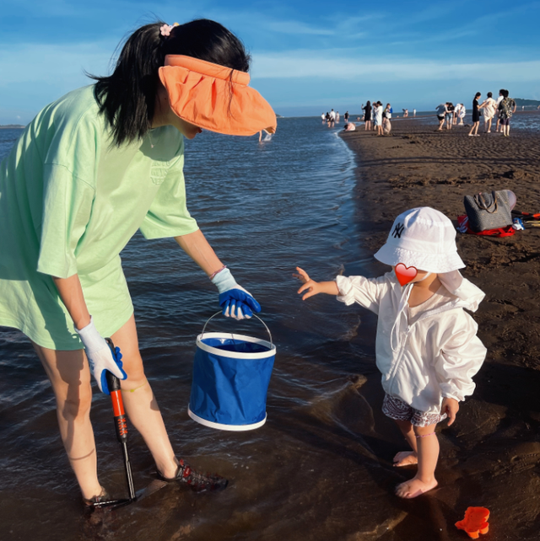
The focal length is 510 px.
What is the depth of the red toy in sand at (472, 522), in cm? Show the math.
Endpoints: (455, 523), (488, 523)
Real span ≈ 14.9 cm
Apparent span = 488 - 455 = 33 px
Distance from the camera = focal length * real span / apparent span = 510 * 14.9 / 33 = 230.3 cm
